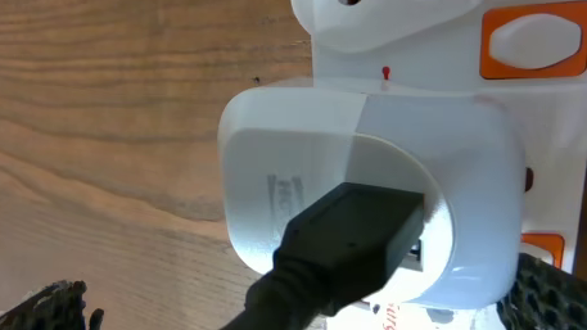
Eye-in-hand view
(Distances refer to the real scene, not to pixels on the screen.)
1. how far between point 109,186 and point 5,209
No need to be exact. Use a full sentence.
The straight-line distance between point 109,186 and point 5,209 is 0.13 meters.
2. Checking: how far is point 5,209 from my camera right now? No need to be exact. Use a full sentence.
From the viewpoint of this photo, point 5,209 is 0.28 meters away.
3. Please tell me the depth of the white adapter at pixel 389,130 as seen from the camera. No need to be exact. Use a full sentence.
The estimated depth of the white adapter at pixel 389,130 from the camera is 0.08 meters.
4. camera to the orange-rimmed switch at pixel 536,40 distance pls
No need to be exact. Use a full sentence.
From the viewpoint of this photo, the orange-rimmed switch at pixel 536,40 is 0.09 meters away.
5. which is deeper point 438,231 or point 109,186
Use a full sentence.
Of the pair point 438,231 and point 109,186, the one farther out is point 109,186.
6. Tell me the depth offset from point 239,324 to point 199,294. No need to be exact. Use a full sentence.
The offset in depth of point 199,294 relative to point 239,324 is 0.16 meters.
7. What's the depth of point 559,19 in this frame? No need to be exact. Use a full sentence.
Point 559,19 appears at a camera distance of 0.09 meters.
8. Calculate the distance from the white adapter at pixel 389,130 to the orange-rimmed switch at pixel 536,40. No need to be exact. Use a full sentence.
Measured point to point, the white adapter at pixel 389,130 and the orange-rimmed switch at pixel 536,40 are 0.04 meters apart.
